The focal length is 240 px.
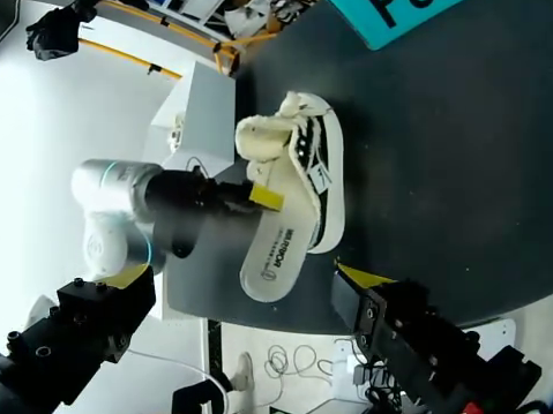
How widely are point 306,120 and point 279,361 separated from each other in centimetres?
139.6

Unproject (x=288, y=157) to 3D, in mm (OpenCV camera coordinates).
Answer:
(17, -69, 338)

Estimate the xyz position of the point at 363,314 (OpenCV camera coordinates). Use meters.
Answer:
(0.033, 0.040, 0.080)

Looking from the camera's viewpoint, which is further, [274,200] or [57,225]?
[57,225]

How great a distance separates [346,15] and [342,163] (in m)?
0.222

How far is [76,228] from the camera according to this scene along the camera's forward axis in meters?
1.164

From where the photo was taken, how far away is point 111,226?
0.319 meters

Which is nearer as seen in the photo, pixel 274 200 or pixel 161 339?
pixel 274 200

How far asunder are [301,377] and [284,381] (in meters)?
0.146

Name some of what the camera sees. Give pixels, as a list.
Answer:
- shoe (298,182)

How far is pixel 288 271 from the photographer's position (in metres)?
0.261

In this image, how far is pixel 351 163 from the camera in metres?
0.338

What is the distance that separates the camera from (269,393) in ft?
4.030

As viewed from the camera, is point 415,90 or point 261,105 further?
point 261,105

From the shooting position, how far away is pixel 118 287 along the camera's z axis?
0.079 m

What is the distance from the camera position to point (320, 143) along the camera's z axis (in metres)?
0.328

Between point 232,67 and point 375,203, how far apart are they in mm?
2318

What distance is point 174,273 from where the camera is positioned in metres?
0.703
